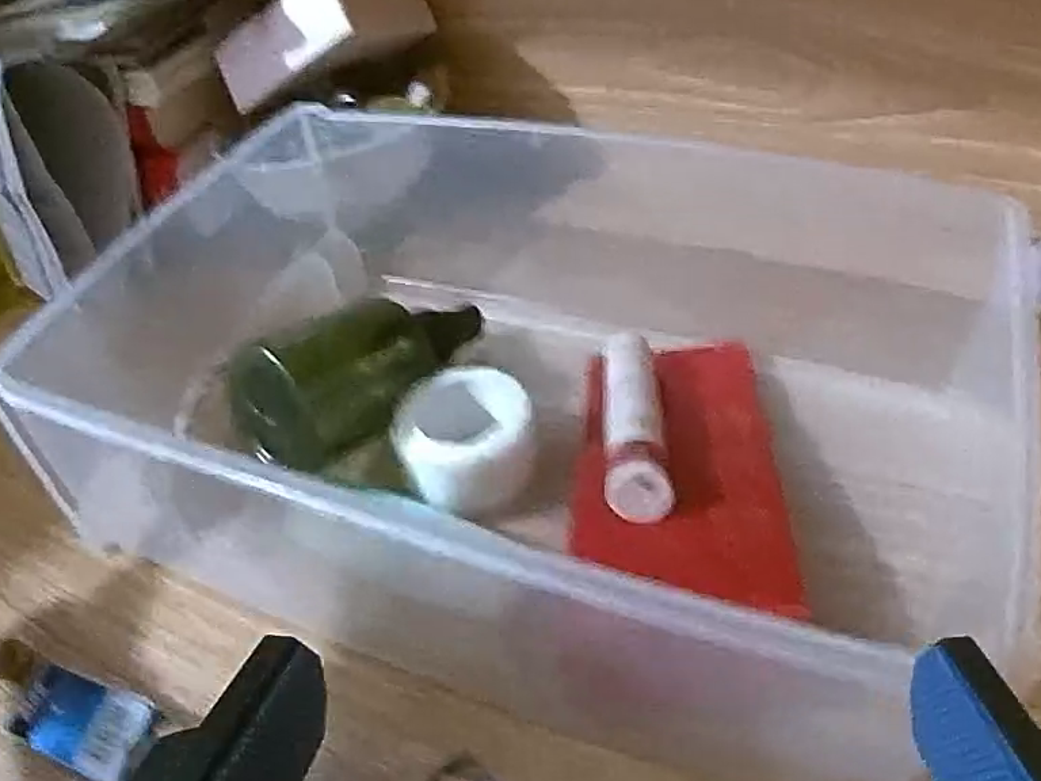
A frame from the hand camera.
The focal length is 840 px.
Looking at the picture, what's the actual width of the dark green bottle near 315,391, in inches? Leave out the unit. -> 1.5
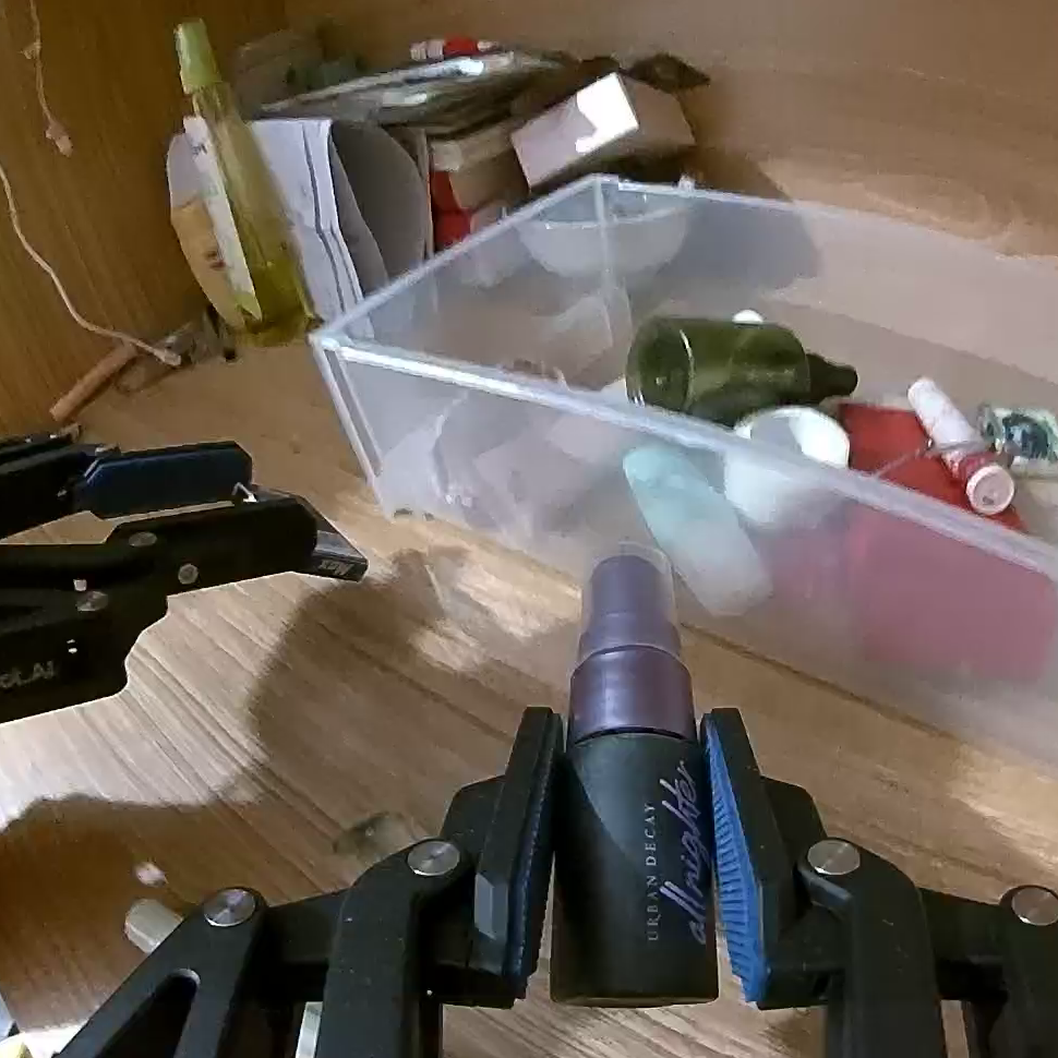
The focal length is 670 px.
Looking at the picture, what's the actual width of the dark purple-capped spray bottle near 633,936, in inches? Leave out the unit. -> 0.9
